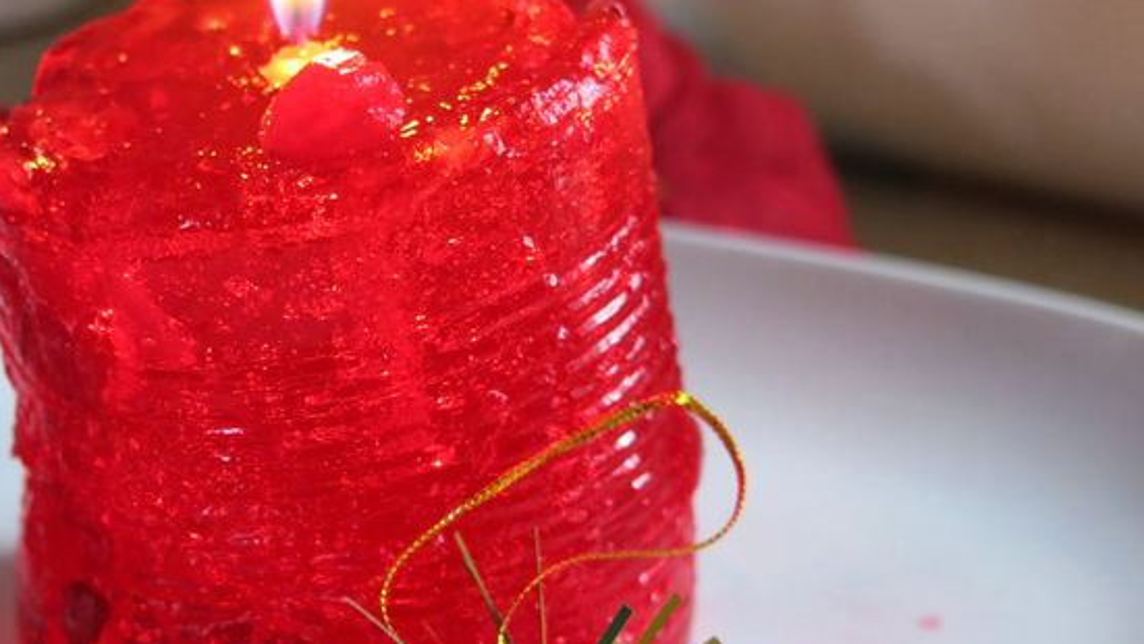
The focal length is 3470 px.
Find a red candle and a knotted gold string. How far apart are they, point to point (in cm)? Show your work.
Red candle: at (320, 345), depth ~ 32.2 cm
Knotted gold string: at (584, 557), depth ~ 32.4 cm
Offset in the image plane ~ 3.2 cm
Depth offset = 32.4 - 32.2 = 0.2 cm
Total distance = sqrt(offset in the image plane**2 + depth offset**2) = sqrt(3.2**2 + 0.2**2) = 3.2 cm
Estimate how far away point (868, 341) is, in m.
0.423
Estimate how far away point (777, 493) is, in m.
0.396
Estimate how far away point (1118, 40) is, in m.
0.519
